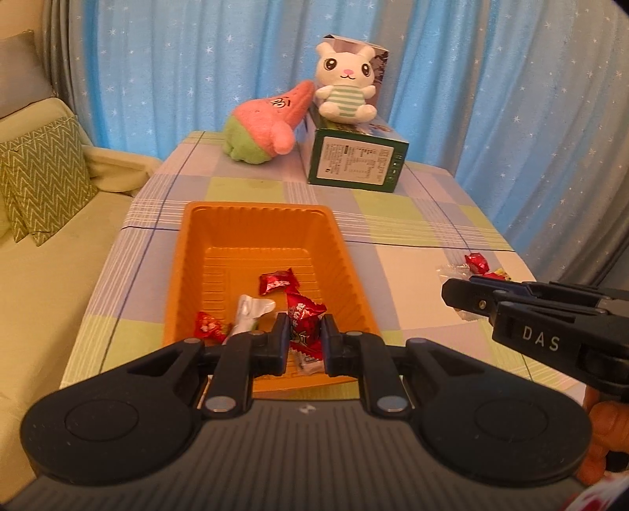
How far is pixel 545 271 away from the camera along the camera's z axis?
99.3cm

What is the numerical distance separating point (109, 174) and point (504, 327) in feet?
4.26

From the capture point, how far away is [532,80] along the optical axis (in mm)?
610

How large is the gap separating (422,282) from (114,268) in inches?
18.71

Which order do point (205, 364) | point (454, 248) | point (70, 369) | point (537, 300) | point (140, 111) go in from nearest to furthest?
point (205, 364)
point (537, 300)
point (70, 369)
point (454, 248)
point (140, 111)

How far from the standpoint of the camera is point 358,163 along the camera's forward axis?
589 mm

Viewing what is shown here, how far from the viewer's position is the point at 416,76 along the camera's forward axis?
2.487 ft

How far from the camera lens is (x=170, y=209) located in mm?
469

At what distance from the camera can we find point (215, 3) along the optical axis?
64.7cm

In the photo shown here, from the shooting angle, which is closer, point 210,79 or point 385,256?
point 385,256

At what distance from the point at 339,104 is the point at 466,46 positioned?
506mm

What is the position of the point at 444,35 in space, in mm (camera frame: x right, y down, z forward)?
(421, -653, 648)

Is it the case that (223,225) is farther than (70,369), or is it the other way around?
(223,225)

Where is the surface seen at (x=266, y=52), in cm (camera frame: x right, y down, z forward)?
(-12.9, -62.8, 78.2)

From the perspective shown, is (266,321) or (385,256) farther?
(385,256)

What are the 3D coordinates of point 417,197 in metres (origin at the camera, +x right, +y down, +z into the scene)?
(0.261, -0.120, 0.655)

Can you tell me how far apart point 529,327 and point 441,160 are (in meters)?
0.90

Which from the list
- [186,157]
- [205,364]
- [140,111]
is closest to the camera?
[205,364]

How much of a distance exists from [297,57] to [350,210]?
57.1 cm

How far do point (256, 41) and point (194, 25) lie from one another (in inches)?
9.69

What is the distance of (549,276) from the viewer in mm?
970

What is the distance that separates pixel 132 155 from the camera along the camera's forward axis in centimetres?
95.7

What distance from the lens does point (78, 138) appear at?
859mm
